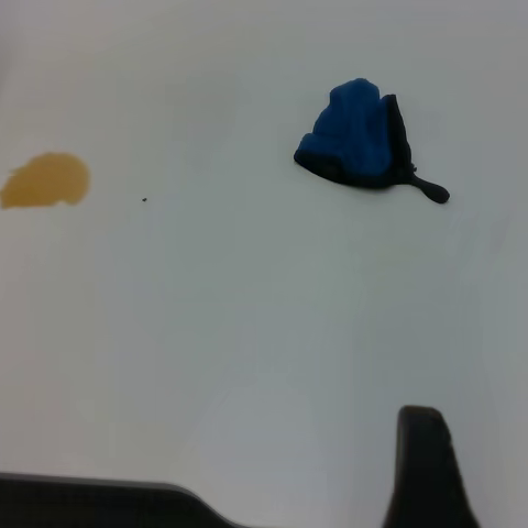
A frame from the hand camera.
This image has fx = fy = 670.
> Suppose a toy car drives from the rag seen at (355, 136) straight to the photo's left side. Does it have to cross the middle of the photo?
yes
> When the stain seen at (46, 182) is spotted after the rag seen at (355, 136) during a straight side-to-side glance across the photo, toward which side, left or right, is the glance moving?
left
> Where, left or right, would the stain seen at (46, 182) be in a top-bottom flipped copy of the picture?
left
